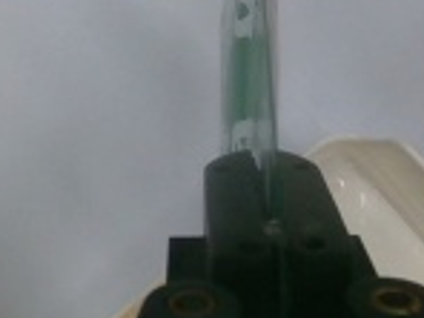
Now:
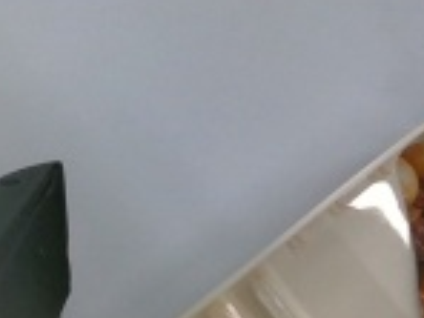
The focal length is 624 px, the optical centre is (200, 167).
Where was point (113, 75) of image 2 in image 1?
[77, 95]
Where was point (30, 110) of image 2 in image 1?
[10, 126]
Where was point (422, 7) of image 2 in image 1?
[335, 30]
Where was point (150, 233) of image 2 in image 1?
[112, 226]
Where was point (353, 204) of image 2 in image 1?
hidden
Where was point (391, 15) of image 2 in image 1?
[308, 38]
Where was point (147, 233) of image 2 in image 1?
[109, 226]
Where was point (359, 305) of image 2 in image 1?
hidden
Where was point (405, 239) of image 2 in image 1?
hidden
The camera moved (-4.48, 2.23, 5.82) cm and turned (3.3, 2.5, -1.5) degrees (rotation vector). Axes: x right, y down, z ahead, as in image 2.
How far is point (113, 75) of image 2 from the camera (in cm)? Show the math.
Match in image 1: (77, 95)
Lens distortion: small
Without the rotation = (77, 95) rotated by (-3.3, -2.5, 1.5) degrees = (51, 127)
Parallax in x = 51 − 113 = -62 px
Pixels from centre = 51 − 200 = -149 px
Depth = (focal length × move right − pixels from centre × move ahead) / parallax = (624 × (-4.48) − (-149) × 5.82) / (-62) = (-2795.52 − (-867.18)) / (-62) = -1928.34 / (-62) = 31.1 cm
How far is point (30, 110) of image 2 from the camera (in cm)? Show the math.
Match in image 1: (10, 126)
Lens distortion: small
Without the rotation = (10, 126) rotated by (-3.3, -2.5, 1.5) degrees = (-19, 156)
Parallax in x = -19 − 30 = -49 px
Pixels from centre = -19 − 200 = -219 px
Depth = (focal length × move right − pixels from centre × move ahead) / parallax = (624 × (-4.48) − (-219) × 5.82) / (-49) = (-2795.52 − (-1274.58)) / (-49) = -1520.94 / (-49) = 31.0 cm
